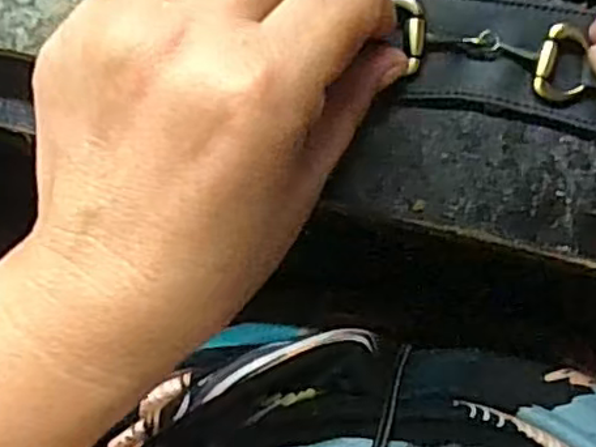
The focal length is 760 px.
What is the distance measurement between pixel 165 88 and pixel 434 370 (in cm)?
17.9

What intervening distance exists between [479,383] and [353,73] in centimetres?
14.6

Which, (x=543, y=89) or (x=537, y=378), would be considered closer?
(x=543, y=89)

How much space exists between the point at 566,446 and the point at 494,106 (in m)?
0.139

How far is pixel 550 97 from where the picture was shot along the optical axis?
0.784 feet

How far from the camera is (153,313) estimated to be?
0.638ft

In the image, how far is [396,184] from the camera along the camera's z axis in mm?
250

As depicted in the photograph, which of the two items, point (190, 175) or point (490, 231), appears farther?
point (490, 231)

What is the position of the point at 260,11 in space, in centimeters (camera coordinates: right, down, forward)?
(-0.9, -5.3, 18.8)

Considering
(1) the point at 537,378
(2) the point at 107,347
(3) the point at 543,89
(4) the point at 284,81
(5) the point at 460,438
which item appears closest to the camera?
(4) the point at 284,81

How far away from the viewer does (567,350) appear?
1.461 ft

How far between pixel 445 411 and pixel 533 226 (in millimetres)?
84

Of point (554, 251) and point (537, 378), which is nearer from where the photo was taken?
point (554, 251)

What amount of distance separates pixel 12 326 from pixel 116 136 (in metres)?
0.055

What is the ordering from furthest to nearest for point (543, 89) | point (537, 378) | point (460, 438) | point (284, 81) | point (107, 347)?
point (537, 378)
point (460, 438)
point (543, 89)
point (107, 347)
point (284, 81)

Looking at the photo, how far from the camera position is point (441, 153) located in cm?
24.8

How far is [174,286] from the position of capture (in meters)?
0.193

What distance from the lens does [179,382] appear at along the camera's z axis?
0.328m

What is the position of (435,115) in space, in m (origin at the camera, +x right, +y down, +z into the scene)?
(0.046, -0.036, 0.249)

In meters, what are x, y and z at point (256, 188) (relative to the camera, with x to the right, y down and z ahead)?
(-0.010, -0.009, 0.188)

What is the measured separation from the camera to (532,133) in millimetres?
247

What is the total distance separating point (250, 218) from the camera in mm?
192

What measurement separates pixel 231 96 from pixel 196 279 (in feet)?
0.153
